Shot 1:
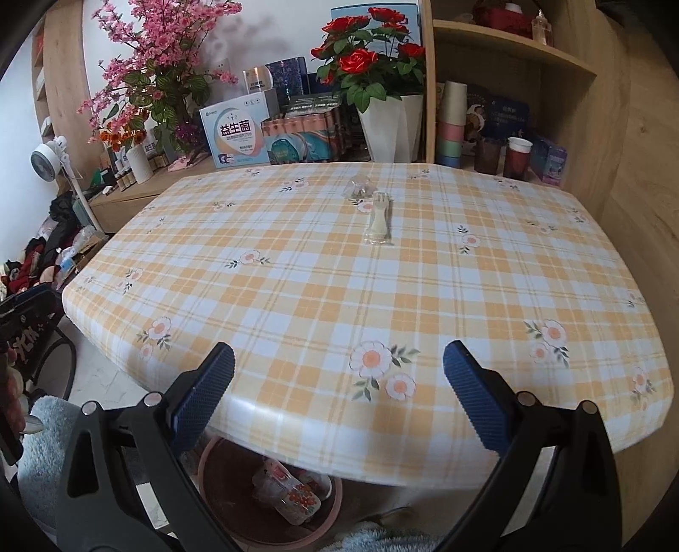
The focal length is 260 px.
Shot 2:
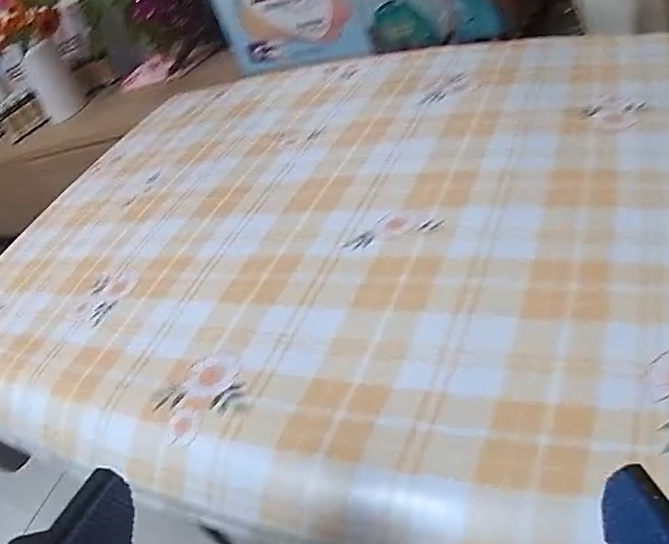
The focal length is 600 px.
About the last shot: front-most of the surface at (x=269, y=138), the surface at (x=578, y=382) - The surface at (x=578, y=382).
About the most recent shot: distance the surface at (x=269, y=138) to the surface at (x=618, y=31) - 43.0 centimeters.
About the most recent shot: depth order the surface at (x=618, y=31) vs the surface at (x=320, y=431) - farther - The surface at (x=618, y=31).
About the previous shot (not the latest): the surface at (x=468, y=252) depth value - 32.6 centimeters.
